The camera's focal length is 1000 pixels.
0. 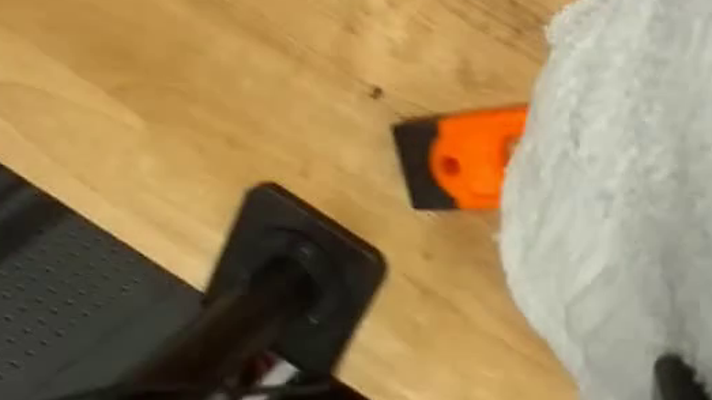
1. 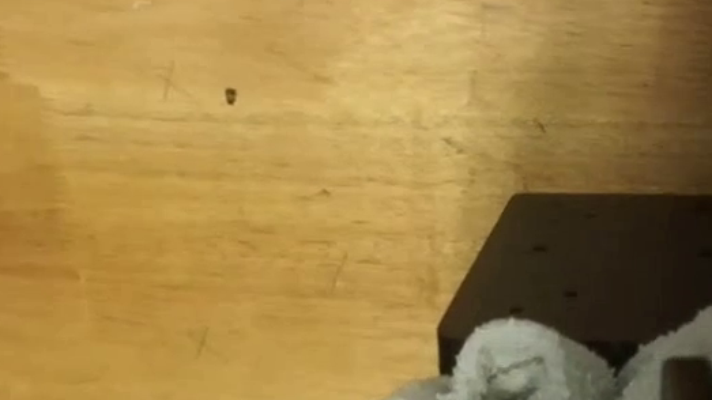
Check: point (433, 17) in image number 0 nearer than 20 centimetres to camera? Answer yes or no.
no
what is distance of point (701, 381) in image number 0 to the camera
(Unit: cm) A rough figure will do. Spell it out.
fifteen centimetres
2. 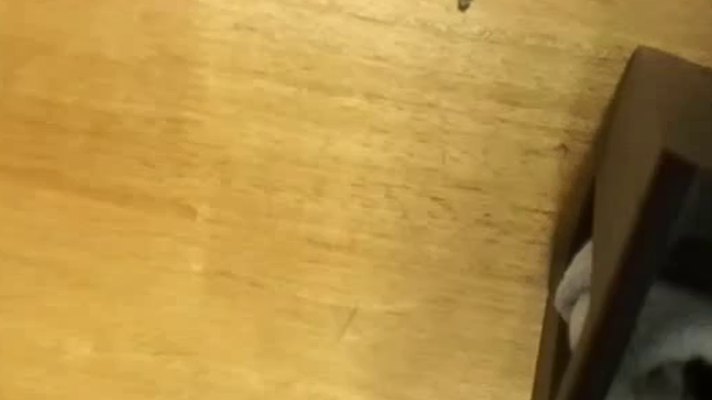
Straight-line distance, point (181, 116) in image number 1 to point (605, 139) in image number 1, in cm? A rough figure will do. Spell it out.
sixteen centimetres
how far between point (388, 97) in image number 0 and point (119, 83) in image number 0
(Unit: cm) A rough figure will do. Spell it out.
fourteen centimetres
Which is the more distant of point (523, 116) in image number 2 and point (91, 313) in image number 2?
point (91, 313) in image number 2
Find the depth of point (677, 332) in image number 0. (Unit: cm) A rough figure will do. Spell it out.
fifteen centimetres
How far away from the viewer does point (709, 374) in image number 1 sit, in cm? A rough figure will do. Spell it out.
fifteen centimetres
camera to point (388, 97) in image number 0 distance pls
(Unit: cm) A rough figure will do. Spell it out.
forty-six centimetres
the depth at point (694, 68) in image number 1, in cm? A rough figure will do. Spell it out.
thirty-three centimetres
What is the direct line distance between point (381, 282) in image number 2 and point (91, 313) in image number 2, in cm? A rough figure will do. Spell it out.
nine centimetres
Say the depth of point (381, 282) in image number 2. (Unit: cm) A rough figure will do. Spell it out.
thirty centimetres
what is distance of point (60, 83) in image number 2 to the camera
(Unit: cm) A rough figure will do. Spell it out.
thirty-one centimetres
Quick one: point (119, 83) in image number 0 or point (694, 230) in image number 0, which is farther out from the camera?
point (119, 83) in image number 0
